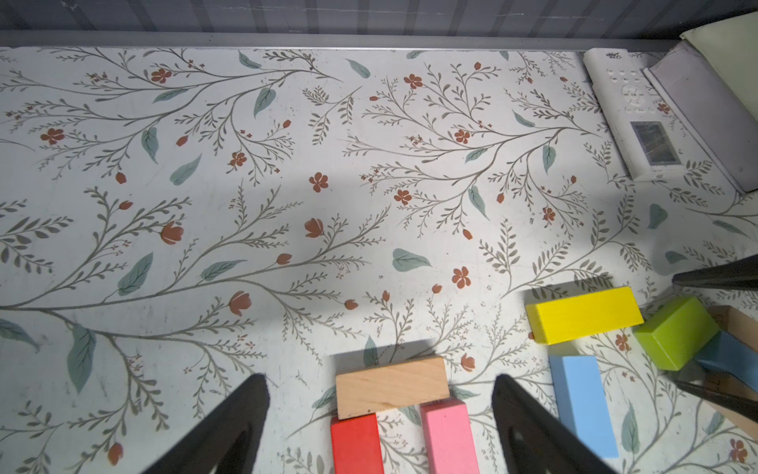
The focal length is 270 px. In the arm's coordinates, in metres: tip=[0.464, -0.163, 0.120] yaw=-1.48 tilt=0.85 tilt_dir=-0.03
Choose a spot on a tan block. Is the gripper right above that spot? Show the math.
Tan block: pixel (391, 386)
Where the gripper would land: (360, 367)
Error right in the picture ≈ 0.021 m
Error up in the picture ≈ -0.010 m
Picture right, in the arm's axes = (cos(yaw), sin(yaw)) = (cos(-1.48), sin(-1.48)) = (0.091, -0.996)
Picture up, in the arm's axes = (-sin(yaw), cos(yaw)) = (0.996, 0.091)
Move = error right × picture right + error up × picture up = 0.021 × (0.091, -0.996) + (-0.010) × (0.996, 0.091) = (-0.008, -0.022) m
Goal = tip + move = (0.464, -0.163) + (-0.008, -0.022) = (0.456, -0.185) m
Distance to move = √((-0.008)² + (-0.022)²) = 0.023 m
Lined up (within 0.02 m)? 0.023 ≥ 0.02, so no
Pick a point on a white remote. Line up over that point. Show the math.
White remote: pixel (631, 119)
Where the gripper would land: (360, 367)
Error right in the picture ≈ 0.276 m
Error up in the picture ≈ 0.218 m
Picture right, in the arm's axes = (cos(yaw), sin(yaw)) = (cos(-1.48), sin(-1.48)) = (0.091, -0.996)
Picture up, in the arm's axes = (-sin(yaw), cos(yaw)) = (0.996, 0.091)
Move = error right × picture right + error up × picture up = 0.276 × (0.091, -0.996) + 0.218 × (0.996, 0.091) = (0.242, -0.255) m
Goal = tip + move = (0.464, -0.163) + (0.242, -0.255) = (0.706, -0.418) m
Distance to move = √(0.242² + (-0.255)²) = 0.352 m
Lined up before moving (within 0.02 m)? 0.352 ≥ 0.02, so no
